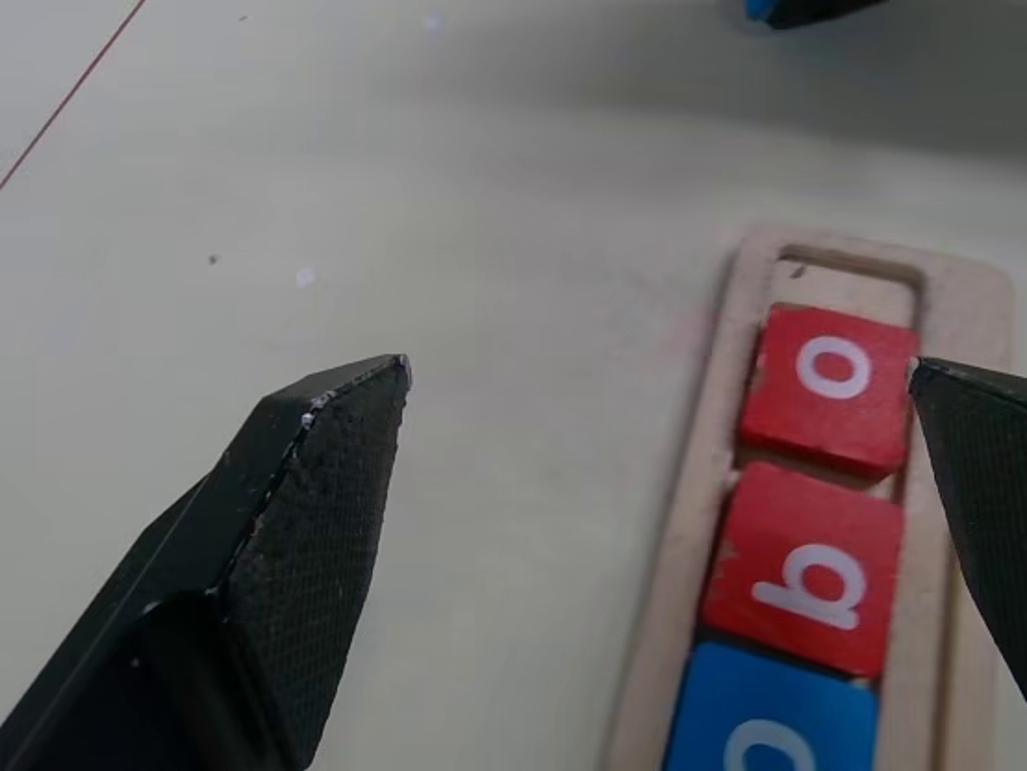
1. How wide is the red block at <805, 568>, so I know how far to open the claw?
Around 3.0 centimetres across.
